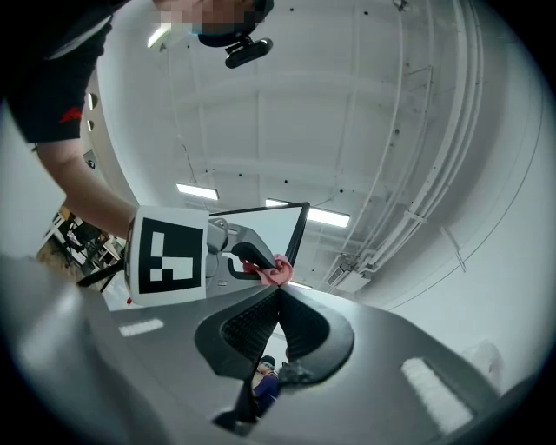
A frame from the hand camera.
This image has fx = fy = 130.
more remote of the spot at pixel 181,200 and the spot at pixel 173,268: spot at pixel 181,200
the spot at pixel 236,262 z distance from camera (cm): 30
the spot at pixel 276,237 depth estimate (cm): 32
closest to lens, the spot at pixel 340,210 or the spot at pixel 370,129: spot at pixel 370,129
the spot at pixel 340,210 to the spot at pixel 181,200 straight line (cm): 491
distance camera to the spot at pixel 213,165 (cm): 288
d(the spot at pixel 276,237, the spot at pixel 370,129) (cm): 236
